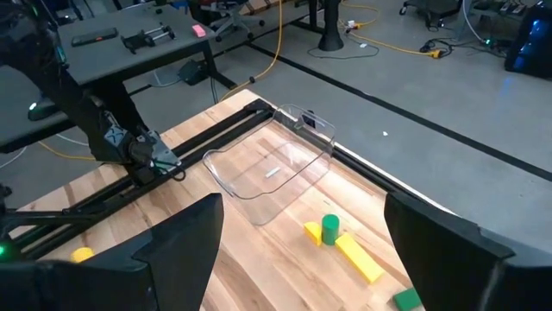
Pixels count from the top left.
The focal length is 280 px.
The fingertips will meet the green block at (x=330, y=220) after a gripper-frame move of 8 centimetres right, 22 centimetres down and 32 centimetres forward.
